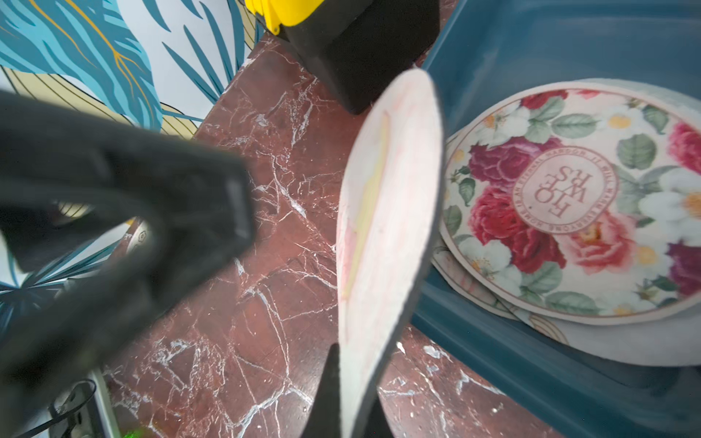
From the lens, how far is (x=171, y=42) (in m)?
0.43

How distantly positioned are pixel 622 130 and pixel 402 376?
0.24 meters

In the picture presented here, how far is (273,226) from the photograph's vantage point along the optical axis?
1.023 feet

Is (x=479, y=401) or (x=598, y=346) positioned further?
(x=479, y=401)

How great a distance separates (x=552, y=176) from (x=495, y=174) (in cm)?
3.8

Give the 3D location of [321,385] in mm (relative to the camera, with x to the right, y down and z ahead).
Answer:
(-7, 47, 73)

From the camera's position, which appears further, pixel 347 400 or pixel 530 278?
pixel 530 278

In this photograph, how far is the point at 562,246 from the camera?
0.569 ft

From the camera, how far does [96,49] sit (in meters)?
0.37

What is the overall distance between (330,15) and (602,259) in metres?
0.26

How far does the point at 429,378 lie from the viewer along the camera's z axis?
0.20 meters

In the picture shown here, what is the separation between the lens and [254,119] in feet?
1.30

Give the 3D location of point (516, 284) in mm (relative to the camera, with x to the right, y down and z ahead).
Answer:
(126, 47, 180)

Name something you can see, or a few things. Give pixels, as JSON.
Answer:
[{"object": "pale coaster", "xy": [387, 227]}]

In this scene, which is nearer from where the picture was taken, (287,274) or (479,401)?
(479,401)

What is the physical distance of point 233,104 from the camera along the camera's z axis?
1.416 feet

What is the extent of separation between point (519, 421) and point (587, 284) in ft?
0.33

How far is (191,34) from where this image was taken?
443mm
